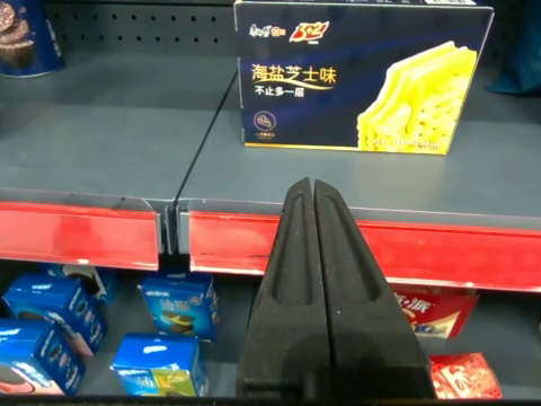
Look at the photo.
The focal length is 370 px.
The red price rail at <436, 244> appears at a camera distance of 0.23 m.
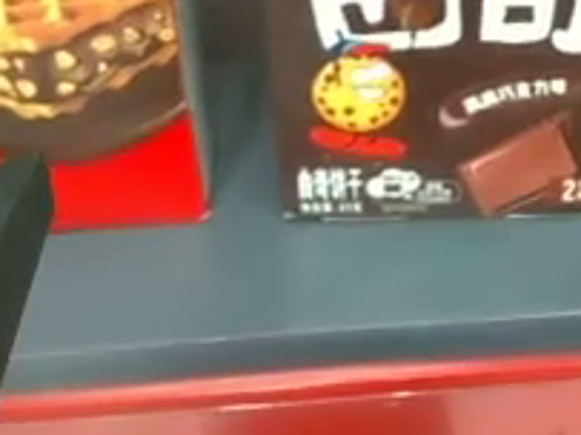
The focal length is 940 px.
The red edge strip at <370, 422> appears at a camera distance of 0.19 m.
